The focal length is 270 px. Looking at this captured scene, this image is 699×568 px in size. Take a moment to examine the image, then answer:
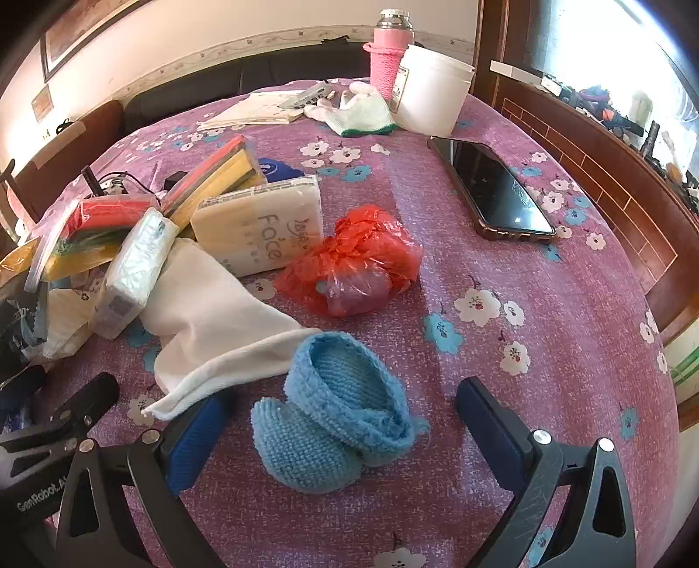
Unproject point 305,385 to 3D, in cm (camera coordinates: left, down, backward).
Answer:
(1.1, 2.2, -6.8)

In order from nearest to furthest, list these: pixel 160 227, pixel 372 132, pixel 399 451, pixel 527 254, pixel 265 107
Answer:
1. pixel 399 451
2. pixel 160 227
3. pixel 527 254
4. pixel 372 132
5. pixel 265 107

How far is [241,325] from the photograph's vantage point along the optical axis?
9.7 cm

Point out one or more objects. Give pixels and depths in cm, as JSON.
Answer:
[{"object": "white cloth", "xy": [209, 315], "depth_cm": 9.7}, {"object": "light blue knitted bootie", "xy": [332, 415], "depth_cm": 6.3}]

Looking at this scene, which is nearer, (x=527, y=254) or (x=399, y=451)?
(x=399, y=451)

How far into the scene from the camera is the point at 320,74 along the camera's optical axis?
39.16 inches

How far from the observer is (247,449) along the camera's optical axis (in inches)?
3.81

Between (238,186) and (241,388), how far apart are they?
4.11 inches

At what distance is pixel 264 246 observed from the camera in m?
0.133

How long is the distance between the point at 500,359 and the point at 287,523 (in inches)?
4.92

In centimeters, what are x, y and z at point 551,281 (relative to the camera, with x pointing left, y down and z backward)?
(-14.4, -1.4, -14.6)

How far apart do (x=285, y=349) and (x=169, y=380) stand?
0.054m

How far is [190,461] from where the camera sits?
6.8 cm

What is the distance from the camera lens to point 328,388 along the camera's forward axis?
0.220 ft

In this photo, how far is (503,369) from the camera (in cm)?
11.5

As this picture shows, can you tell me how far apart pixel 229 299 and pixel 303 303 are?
0.043 metres

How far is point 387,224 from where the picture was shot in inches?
5.03

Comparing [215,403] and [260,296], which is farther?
[260,296]
